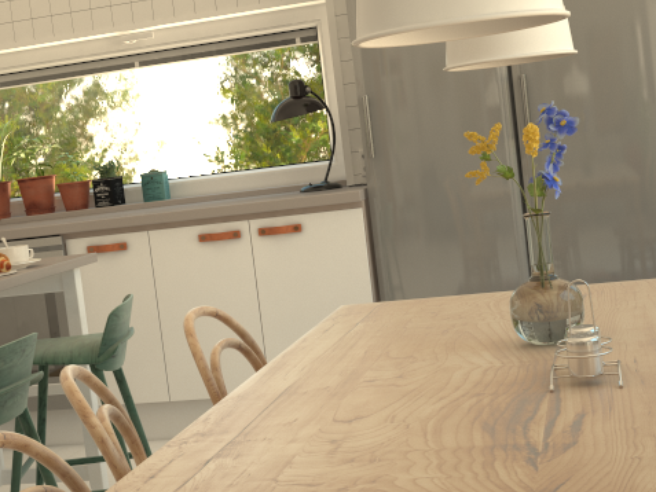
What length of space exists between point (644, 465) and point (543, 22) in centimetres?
48

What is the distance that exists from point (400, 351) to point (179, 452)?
64 cm

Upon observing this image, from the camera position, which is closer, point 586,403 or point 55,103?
point 586,403

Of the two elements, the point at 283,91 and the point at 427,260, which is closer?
the point at 427,260

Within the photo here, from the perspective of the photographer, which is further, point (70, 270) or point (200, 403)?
point (200, 403)

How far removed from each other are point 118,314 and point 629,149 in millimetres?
2066

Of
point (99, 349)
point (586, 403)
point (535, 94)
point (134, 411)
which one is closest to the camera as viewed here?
point (586, 403)

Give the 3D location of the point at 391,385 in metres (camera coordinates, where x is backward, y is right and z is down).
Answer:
(-1.80, 0.09, 0.21)

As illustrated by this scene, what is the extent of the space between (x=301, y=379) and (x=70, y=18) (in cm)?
383

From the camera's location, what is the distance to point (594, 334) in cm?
167

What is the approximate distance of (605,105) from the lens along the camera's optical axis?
4.45 metres

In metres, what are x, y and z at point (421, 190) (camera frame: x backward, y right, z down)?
(-4.62, 0.35, -0.21)

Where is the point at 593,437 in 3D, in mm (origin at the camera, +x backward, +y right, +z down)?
(-1395, 297, 216)

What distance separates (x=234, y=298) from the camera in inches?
188

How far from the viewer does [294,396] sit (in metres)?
1.80

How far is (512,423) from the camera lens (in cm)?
150

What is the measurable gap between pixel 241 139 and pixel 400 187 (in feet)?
3.58

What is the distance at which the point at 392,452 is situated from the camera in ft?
4.67

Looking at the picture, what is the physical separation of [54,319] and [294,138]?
134cm

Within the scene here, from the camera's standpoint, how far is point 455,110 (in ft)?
15.0

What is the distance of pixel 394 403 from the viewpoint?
1.68m

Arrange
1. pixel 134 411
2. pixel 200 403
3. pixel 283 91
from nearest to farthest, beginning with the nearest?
pixel 134 411, pixel 200 403, pixel 283 91

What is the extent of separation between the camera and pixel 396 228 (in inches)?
183
